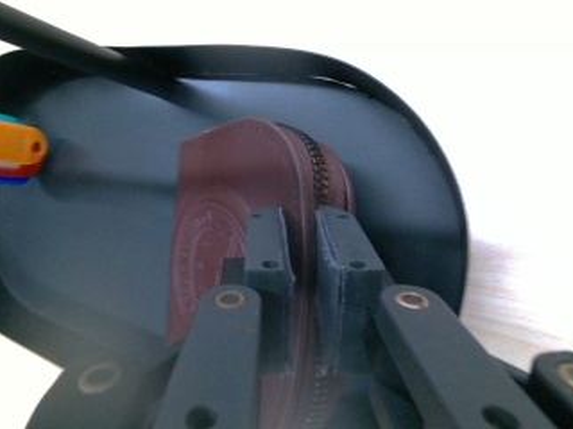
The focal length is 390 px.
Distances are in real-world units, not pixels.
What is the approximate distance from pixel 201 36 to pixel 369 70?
0.085 meters

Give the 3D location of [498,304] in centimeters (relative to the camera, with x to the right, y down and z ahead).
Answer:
(7.3, 3.1, 13.8)

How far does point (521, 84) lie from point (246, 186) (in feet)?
0.331

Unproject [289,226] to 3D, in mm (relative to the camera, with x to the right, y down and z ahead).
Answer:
(1, 3, 105)

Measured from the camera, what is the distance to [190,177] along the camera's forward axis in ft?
0.429

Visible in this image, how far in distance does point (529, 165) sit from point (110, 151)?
192mm

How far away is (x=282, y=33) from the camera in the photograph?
169 mm

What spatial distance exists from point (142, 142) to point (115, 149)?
0.75 inches

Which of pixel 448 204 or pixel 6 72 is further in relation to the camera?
pixel 6 72

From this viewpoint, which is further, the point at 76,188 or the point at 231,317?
the point at 76,188

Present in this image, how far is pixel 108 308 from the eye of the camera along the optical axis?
0.674 ft

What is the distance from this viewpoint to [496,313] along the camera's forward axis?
0.139 m

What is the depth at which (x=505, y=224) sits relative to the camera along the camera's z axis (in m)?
0.138

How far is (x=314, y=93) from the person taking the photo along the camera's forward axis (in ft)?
0.533

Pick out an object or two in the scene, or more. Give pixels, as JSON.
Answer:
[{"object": "brown leather pouch", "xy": [242, 206]}]

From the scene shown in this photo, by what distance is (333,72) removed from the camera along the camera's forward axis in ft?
0.502

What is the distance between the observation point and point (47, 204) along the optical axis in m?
0.225

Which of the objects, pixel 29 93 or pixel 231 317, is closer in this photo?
pixel 231 317
